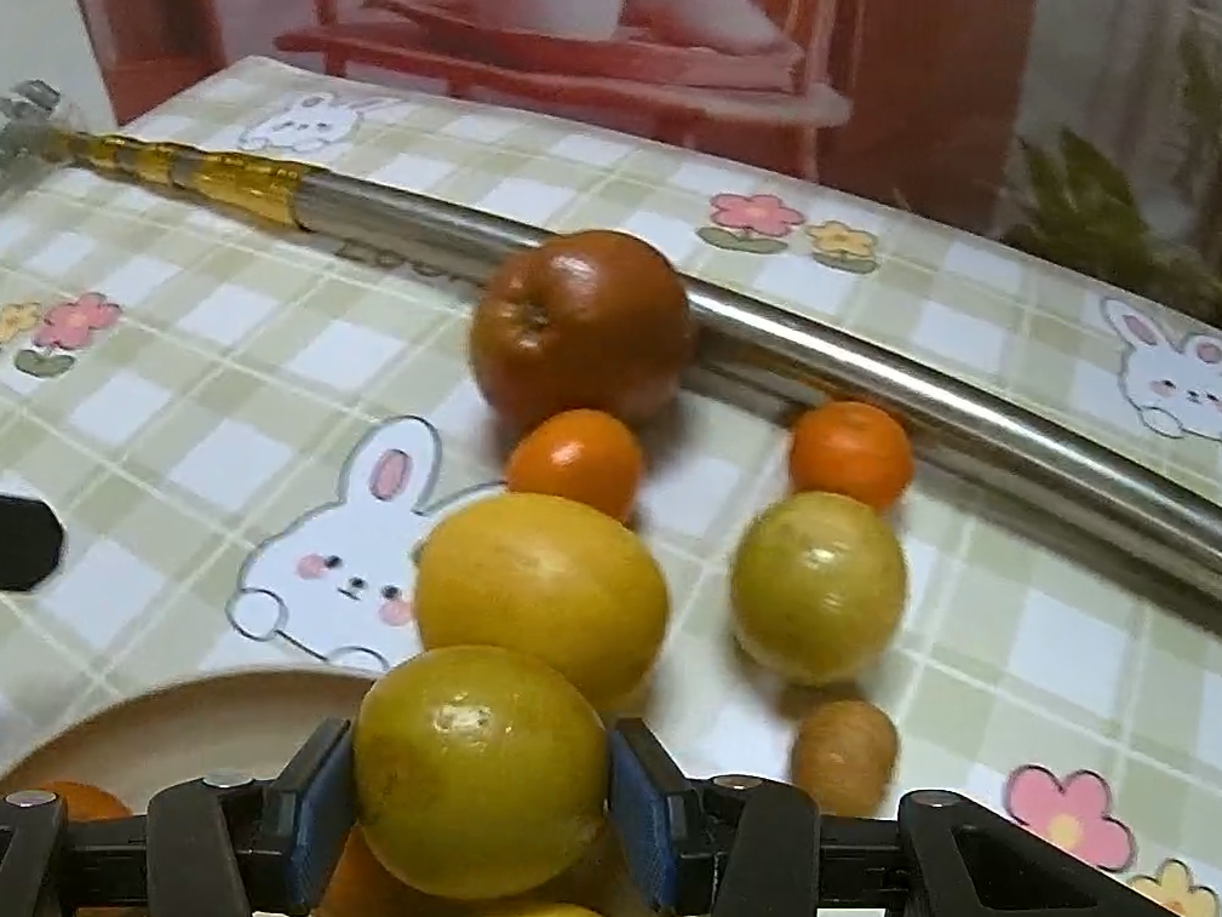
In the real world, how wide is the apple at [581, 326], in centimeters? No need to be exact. About 7 centimeters.
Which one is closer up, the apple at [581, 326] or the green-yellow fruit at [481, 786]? The green-yellow fruit.
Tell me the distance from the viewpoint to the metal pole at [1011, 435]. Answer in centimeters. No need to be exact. About 24 centimeters.
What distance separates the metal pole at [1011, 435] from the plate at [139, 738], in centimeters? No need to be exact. About 26 centimeters.
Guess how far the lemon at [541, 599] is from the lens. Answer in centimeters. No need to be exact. About 20 centimeters.
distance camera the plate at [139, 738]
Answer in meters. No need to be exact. About 0.21 meters.
